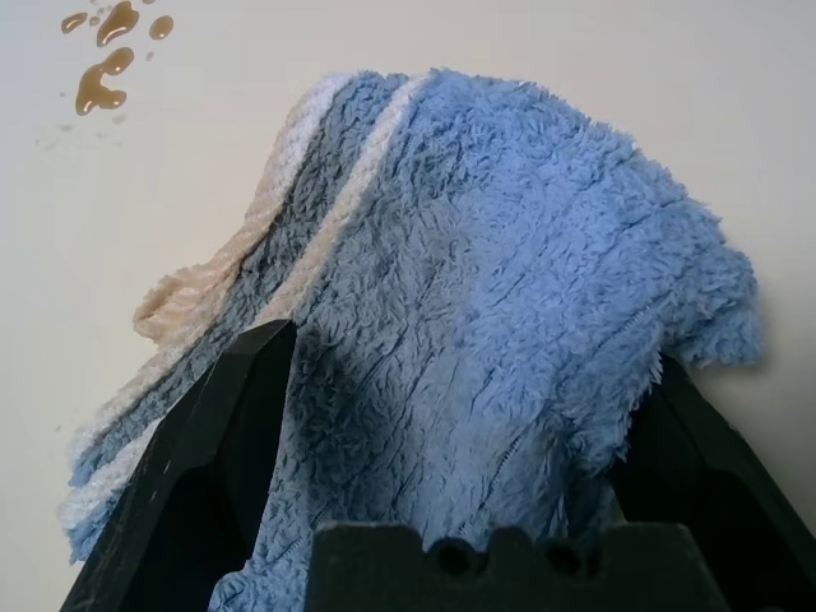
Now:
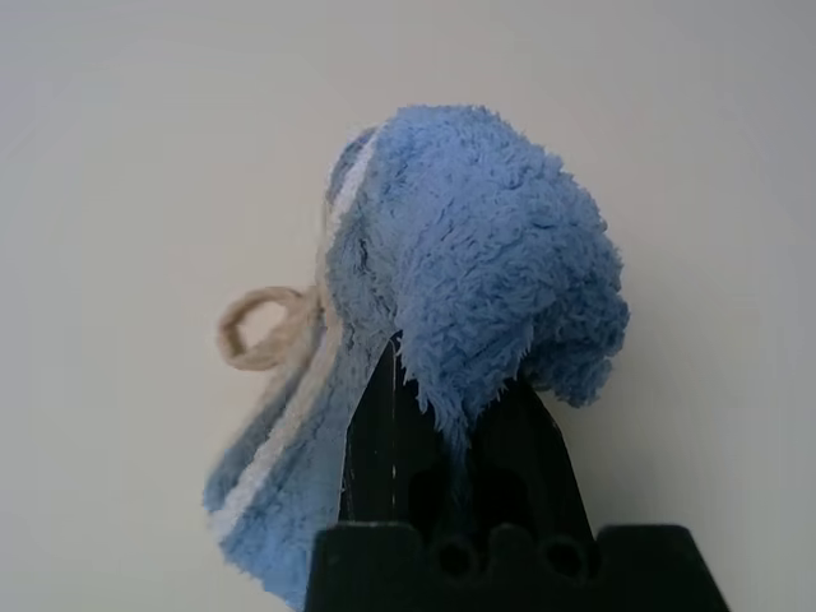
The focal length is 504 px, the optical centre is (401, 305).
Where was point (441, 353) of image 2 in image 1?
moved
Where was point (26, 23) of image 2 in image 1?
out of view
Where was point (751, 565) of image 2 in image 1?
out of view
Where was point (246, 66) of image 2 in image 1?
out of view
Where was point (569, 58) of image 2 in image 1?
out of view
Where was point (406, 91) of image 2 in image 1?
out of view
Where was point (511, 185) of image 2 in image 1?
moved
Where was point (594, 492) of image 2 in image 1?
out of view
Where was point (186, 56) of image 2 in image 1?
out of view
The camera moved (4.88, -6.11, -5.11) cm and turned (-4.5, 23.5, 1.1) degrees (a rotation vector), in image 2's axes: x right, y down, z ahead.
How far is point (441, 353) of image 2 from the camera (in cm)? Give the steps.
Same point in image 1: it moved, so can't triangulate
Depth ≈ 8.8 cm
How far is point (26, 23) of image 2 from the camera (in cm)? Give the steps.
Same point in image 1: out of view, so can't triangulate
Depth ≈ 21.1 cm
